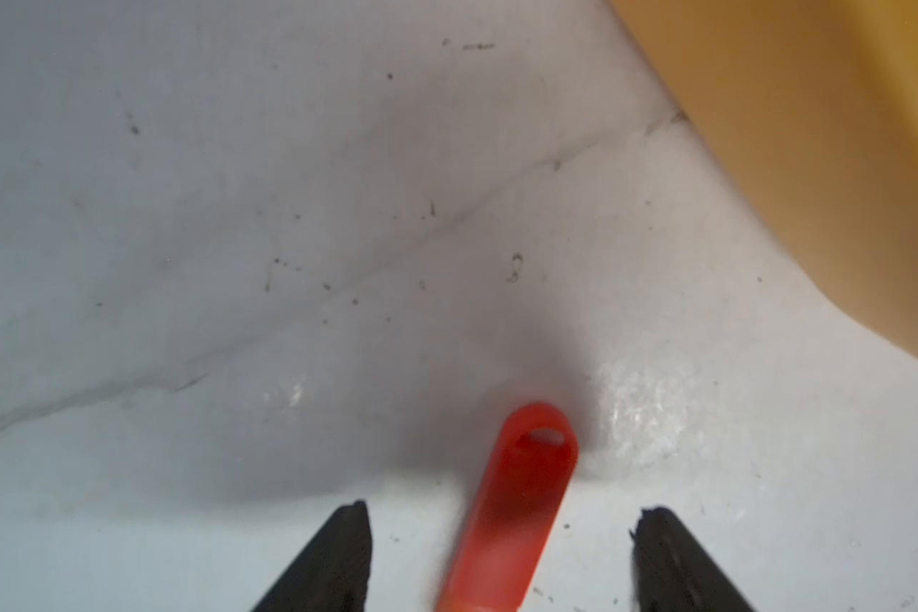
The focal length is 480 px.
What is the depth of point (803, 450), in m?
0.117
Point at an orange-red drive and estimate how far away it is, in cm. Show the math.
Location: (532, 459)
Edge pixels: (465, 525), (541, 553)
Size in pixels = √((541 - 465)² + (553 - 525)²) = 81 px
True size ≈ 1.7 cm
Depth = focal length × true size / size in pixels = 480 × 1.7 / 81 = 10.1 cm
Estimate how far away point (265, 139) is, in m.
0.087
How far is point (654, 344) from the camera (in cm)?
10.6
